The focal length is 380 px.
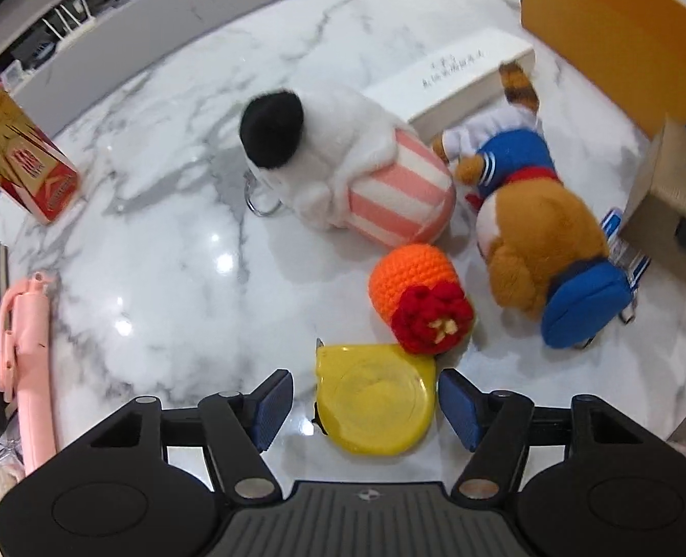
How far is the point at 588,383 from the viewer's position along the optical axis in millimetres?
147

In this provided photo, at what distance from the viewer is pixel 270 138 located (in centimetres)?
14.3

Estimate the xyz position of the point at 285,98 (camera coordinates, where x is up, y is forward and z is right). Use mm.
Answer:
(72, 141, -24)

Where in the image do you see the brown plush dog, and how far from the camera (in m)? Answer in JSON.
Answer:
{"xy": [535, 230], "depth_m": 0.128}

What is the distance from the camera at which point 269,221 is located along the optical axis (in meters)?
0.220

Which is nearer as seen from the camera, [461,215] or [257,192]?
[461,215]

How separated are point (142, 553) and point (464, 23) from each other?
40.3cm

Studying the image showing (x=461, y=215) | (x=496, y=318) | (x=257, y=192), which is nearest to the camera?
(x=496, y=318)

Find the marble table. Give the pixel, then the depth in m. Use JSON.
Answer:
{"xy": [161, 262], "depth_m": 0.225}

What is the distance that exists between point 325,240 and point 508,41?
0.666 ft

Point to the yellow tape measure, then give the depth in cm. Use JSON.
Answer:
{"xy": [375, 399], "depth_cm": 14.7}

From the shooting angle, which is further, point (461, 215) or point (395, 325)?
point (461, 215)

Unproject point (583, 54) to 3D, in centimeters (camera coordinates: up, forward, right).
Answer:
(18.1, 22.1, 18.7)

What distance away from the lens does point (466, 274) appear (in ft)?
0.600

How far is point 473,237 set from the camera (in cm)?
19.1

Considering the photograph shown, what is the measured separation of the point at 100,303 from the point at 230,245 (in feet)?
0.346

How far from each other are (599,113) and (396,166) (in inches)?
7.53

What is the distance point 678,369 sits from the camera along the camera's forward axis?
0.136 m

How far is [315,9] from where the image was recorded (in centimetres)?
34.7

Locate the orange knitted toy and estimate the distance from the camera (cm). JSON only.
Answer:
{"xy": [418, 293], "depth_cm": 13.8}

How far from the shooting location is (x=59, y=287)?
0.785 ft
